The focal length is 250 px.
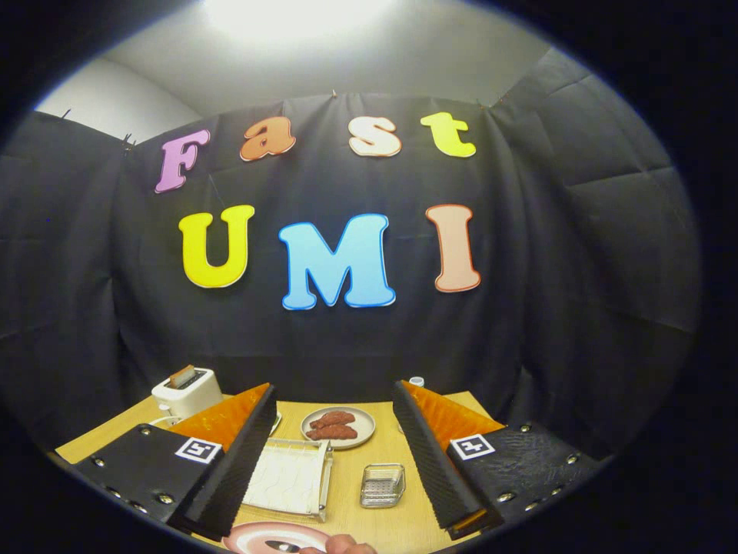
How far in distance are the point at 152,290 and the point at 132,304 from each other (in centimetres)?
14.6

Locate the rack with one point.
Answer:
(290, 477)

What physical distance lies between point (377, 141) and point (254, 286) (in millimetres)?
686

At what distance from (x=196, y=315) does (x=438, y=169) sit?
98.9 centimetres

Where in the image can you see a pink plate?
[268, 537]

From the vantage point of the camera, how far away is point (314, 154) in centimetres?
72.9

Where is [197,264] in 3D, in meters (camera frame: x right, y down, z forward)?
(-0.559, -0.055, 0.693)

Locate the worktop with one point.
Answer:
(375, 522)

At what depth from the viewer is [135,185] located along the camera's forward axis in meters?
0.65

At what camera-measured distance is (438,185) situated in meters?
0.75

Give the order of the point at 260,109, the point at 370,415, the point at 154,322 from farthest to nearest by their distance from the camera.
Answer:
the point at 260,109, the point at 154,322, the point at 370,415

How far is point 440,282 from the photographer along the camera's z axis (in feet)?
2.40

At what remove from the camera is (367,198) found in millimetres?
730

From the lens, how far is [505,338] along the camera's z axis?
0.77 meters

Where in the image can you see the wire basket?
(381, 485)

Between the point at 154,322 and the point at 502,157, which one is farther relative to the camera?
the point at 502,157

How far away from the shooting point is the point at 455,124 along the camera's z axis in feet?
2.53

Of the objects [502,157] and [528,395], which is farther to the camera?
[502,157]

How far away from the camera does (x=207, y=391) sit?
1.699 ft

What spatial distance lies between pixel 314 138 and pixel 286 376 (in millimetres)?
919

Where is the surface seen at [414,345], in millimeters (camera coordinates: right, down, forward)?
(143, 236, 729)

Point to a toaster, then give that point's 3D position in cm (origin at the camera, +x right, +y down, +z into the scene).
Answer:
(186, 390), at (-44.3, 32.5, 44.0)
